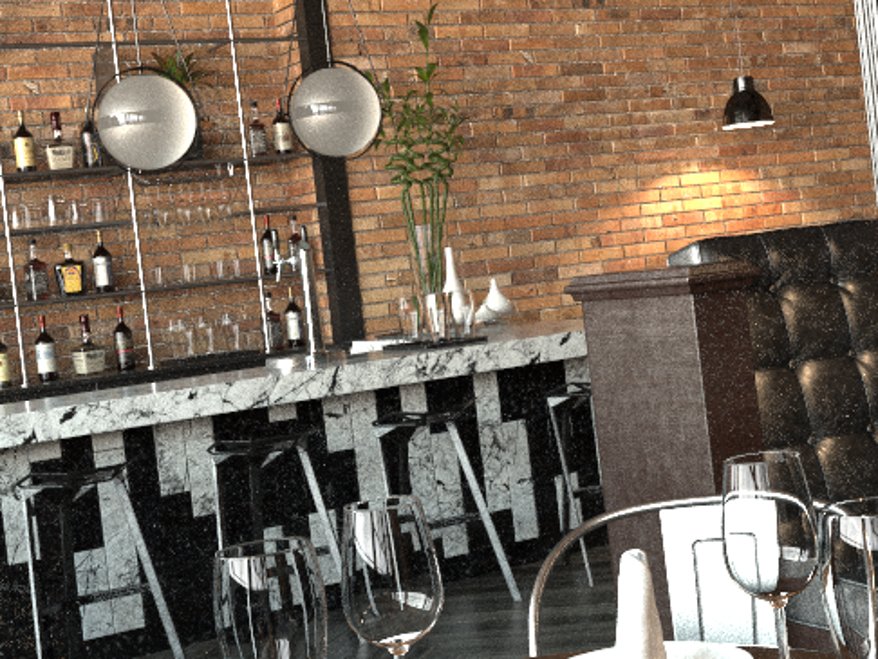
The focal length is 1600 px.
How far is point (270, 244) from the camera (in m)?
7.81
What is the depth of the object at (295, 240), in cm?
792.5
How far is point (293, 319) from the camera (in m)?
7.87
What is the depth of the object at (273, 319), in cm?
783.1
